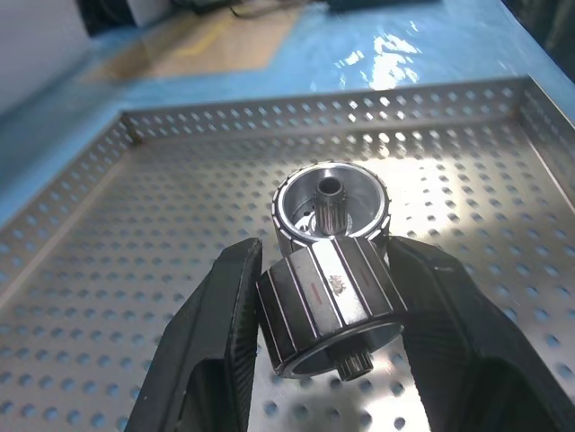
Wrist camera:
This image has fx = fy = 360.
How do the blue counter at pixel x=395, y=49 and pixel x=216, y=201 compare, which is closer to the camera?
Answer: Pixel x=216, y=201.
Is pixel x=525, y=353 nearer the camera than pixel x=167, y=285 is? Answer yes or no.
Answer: Yes.
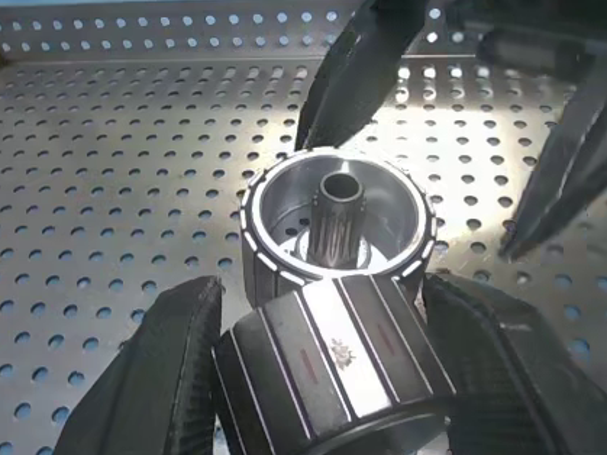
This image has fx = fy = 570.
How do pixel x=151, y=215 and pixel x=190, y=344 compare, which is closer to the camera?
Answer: Pixel x=190, y=344.
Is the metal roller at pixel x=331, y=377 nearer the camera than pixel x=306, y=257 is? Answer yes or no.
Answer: Yes.
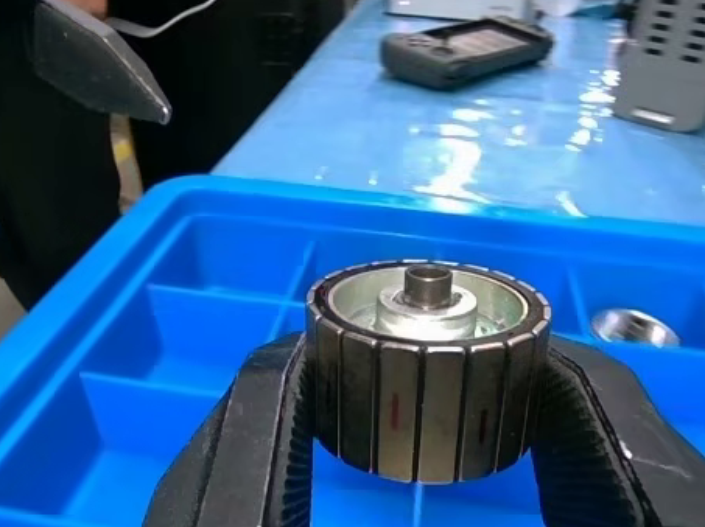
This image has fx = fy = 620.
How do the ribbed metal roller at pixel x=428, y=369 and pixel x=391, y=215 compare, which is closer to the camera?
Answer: The ribbed metal roller at pixel x=428, y=369.
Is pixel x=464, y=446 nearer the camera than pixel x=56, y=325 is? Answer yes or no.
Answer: Yes.
